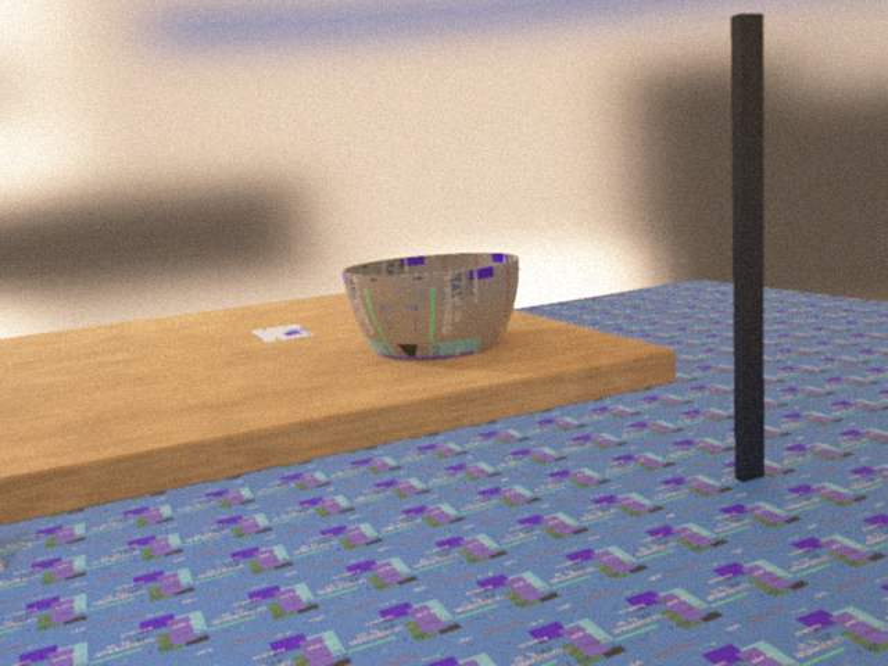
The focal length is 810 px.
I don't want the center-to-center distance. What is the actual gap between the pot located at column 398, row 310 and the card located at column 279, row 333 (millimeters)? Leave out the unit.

99

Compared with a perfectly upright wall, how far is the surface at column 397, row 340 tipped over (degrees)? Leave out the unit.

26

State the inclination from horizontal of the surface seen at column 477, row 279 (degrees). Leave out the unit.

87

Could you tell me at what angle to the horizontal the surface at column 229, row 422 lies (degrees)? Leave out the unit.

0

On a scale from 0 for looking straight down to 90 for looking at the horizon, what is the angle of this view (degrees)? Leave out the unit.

79

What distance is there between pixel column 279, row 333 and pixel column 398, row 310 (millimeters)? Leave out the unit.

254

